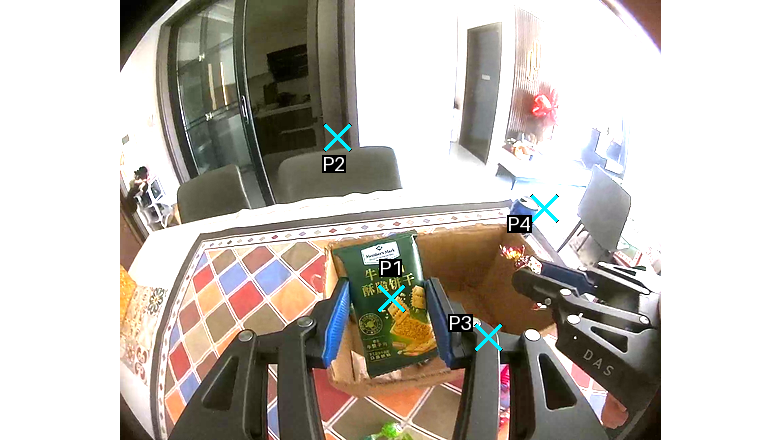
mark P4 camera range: 1776mm
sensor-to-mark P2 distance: 1301mm
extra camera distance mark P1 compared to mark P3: 45mm
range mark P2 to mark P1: 1410mm
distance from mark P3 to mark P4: 2399mm
